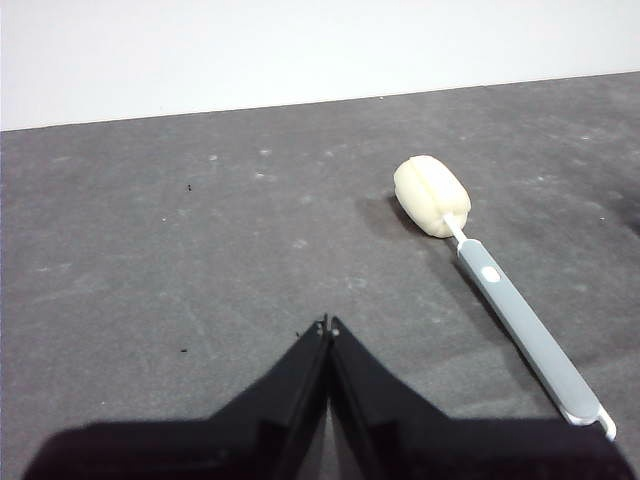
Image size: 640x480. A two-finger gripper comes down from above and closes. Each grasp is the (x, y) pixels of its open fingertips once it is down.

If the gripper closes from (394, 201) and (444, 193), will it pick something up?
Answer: No

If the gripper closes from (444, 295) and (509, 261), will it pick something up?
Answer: Yes

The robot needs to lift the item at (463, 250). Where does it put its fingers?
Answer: [[424, 257], [487, 243]]

